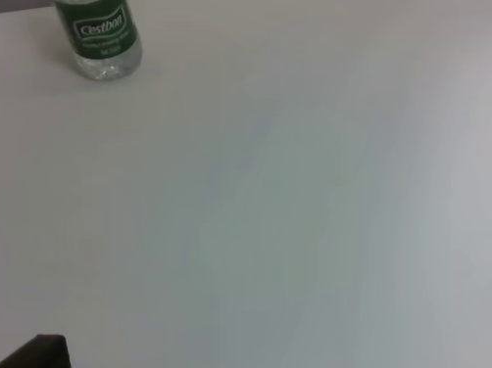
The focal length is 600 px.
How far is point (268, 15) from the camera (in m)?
0.53
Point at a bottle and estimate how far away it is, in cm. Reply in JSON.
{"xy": [100, 34], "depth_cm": 44.5}
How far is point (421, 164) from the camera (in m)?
0.43
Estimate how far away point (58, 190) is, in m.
0.42
